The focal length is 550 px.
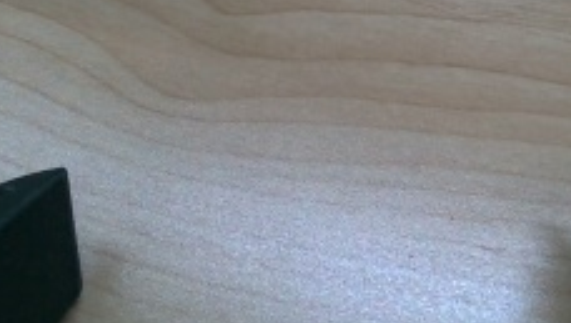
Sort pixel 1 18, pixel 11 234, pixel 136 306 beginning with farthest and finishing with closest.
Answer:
1. pixel 1 18
2. pixel 136 306
3. pixel 11 234

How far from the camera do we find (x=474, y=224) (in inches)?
4.51

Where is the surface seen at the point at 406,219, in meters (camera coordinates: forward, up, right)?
(0.115, -0.012, 0.026)

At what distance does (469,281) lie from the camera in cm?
10.9

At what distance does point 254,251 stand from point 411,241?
0.03m

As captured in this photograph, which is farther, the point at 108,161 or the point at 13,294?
the point at 108,161

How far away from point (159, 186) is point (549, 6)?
4.32 inches

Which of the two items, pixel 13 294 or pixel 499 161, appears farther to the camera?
pixel 499 161

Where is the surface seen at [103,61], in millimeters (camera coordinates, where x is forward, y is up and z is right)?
(133, 24, -44)

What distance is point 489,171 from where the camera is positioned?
0.394ft

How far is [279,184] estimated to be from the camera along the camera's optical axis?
11.9 centimetres

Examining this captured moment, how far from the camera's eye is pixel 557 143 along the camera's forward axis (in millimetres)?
123

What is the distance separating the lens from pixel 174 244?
11.2cm

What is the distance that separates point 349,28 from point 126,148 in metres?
0.06

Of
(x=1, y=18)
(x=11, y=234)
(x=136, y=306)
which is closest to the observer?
(x=11, y=234)

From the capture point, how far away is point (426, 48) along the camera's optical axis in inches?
5.33

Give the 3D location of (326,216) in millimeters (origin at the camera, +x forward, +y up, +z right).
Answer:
(115, -12, 9)

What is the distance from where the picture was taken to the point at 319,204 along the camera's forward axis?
0.382ft

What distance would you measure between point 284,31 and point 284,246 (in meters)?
0.06

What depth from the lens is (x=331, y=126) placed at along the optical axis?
125 millimetres

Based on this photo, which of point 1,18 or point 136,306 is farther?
point 1,18

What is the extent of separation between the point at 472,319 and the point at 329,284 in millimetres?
28

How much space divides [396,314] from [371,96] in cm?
5.1
